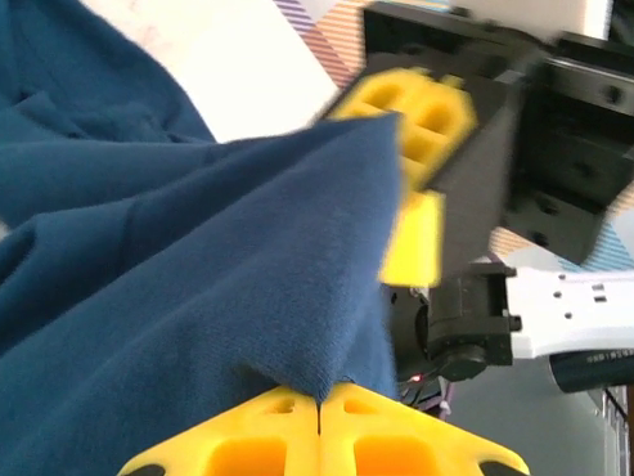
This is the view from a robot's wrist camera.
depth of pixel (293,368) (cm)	8.7
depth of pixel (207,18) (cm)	51.3
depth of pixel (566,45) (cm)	14.7
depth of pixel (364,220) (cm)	10.8
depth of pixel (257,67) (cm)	54.0
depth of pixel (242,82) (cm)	51.5
